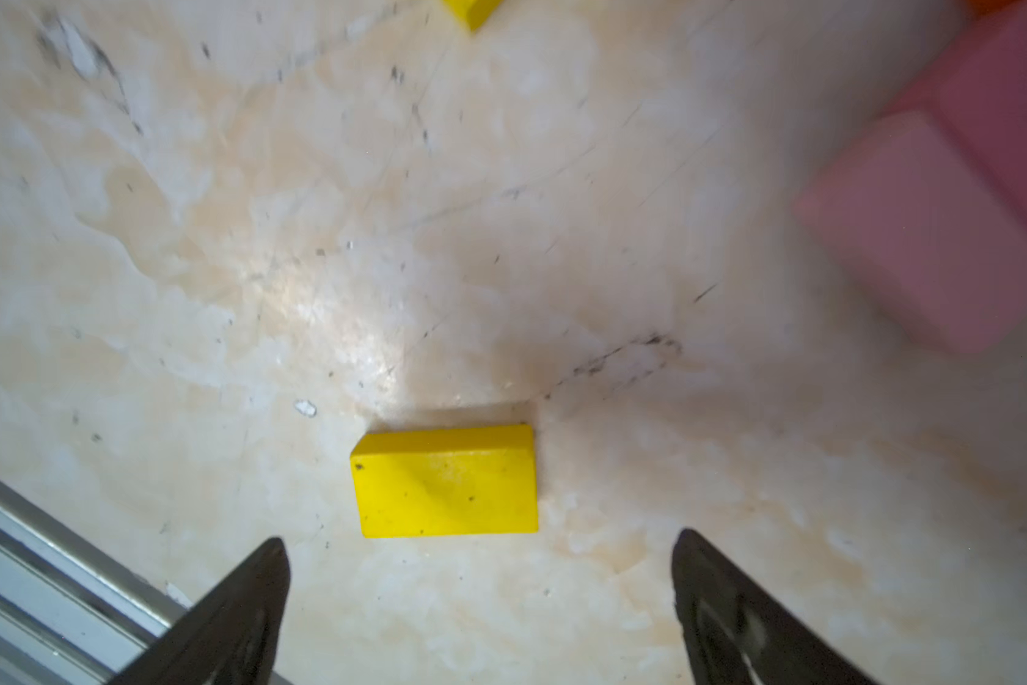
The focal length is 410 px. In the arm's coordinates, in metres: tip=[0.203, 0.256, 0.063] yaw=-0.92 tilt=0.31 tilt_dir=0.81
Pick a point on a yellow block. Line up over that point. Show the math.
Yellow block: pixel (436, 482)
Spot straight below the gripper: (482, 481)
Gap right in the picture: about -0.015 m
Gap up in the picture: about -0.001 m
Picture right, in the arm's axes = (cos(yaw), sin(yaw)) = (cos(-0.92), sin(-0.92)) = (0.606, -0.796)
Picture up, in the arm's axes = (-sin(yaw), cos(yaw)) = (0.796, 0.606)
Move = gap right * picture right + gap up * picture up = -0.015 * (0.606, -0.796) + (-0.001) * (0.796, 0.606) = (-0.010, 0.011) m
Target = tip + move = (0.203, 0.256) + (-0.010, 0.011) = (0.193, 0.267) m
Length of the move = sqrt((-0.010)^2 + 0.011^2) = 0.015 m
Already lined up (within 0.02 m)? 0.015 < 0.02, so yes
